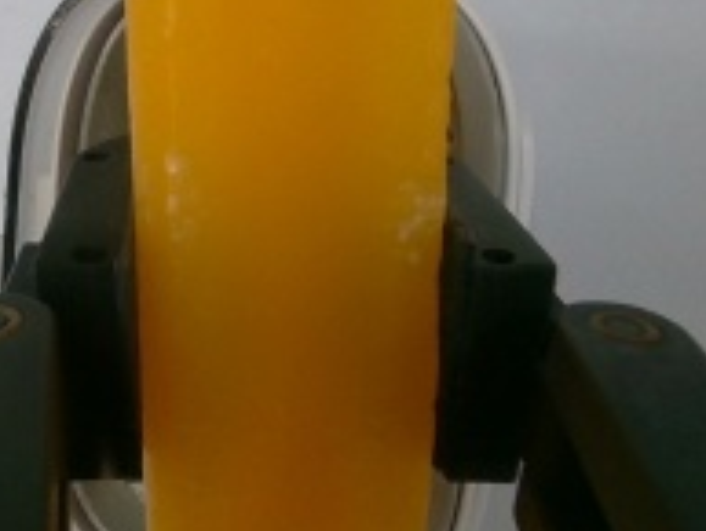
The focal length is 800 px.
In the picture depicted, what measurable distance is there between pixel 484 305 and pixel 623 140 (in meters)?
0.116

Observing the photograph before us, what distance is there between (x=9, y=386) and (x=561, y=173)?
0.482 feet

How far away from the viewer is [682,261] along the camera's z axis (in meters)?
0.190

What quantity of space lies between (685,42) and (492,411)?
0.127 m

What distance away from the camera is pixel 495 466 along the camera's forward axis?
9.2 centimetres

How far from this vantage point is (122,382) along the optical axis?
0.082 m

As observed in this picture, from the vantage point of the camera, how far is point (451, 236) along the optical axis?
88mm

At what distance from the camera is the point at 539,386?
3.40 inches

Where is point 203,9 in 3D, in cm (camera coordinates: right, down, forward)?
(-1.4, -2.4, 7.3)

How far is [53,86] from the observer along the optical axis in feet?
0.387

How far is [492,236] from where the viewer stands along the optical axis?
3.46 inches

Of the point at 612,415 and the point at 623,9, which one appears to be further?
the point at 623,9

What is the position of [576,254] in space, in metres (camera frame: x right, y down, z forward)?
(0.049, -0.003, 0.190)

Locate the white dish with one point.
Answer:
[484,151]

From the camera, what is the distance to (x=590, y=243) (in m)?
0.190

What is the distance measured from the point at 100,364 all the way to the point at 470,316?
0.038 m

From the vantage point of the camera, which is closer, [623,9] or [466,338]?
[466,338]

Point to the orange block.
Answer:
(294, 239)

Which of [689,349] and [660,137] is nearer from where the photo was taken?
[689,349]
